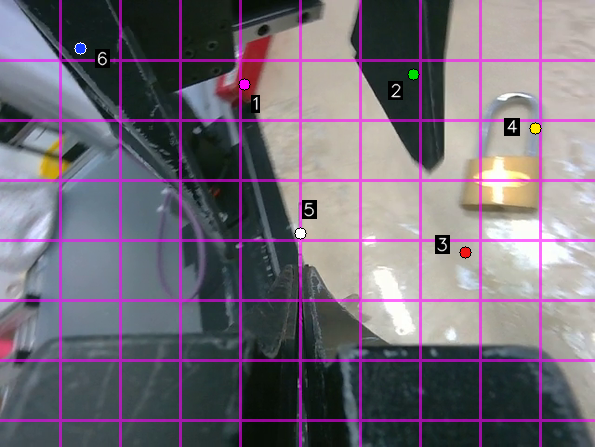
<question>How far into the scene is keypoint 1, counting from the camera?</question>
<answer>Around 548mm.</answer>
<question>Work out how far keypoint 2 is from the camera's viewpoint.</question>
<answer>Around 137mm.</answer>
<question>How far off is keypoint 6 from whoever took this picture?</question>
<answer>Around 92mm.</answer>
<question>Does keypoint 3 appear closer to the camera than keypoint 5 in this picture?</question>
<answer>Yes.</answer>
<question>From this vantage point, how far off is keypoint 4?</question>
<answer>Around 315mm.</answer>
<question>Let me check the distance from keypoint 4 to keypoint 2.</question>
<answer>Around 242mm.</answer>
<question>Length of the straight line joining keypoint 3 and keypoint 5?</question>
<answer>Around 176mm.</answer>
